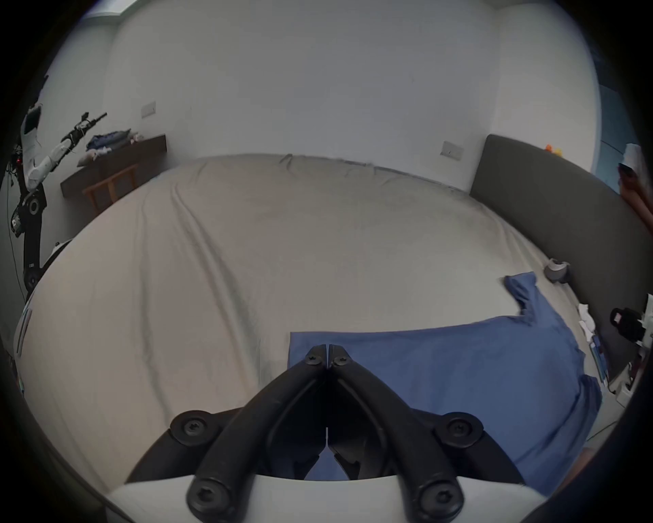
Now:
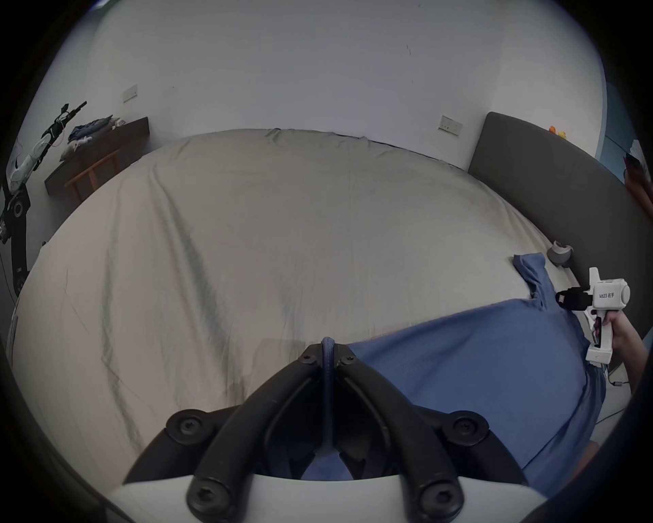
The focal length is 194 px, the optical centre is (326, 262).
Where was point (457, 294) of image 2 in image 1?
[450, 311]
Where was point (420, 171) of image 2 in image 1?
[422, 197]
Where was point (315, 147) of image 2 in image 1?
[326, 175]
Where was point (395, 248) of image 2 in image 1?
[397, 273]
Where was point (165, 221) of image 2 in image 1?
[195, 242]
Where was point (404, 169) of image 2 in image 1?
[408, 197]
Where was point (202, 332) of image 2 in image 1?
[240, 339]
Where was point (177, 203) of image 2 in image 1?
[204, 225]
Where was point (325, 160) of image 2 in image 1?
[336, 189]
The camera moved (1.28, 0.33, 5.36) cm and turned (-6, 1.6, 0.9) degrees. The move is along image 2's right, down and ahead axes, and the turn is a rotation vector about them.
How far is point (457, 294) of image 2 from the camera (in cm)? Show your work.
In image 1: (450, 311)
Lens distortion: too large to triangulate
Depth ≈ 22.9 cm
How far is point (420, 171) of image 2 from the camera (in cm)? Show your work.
In image 1: (422, 197)
Lens distortion: too large to triangulate
Depth ≈ 64.6 cm
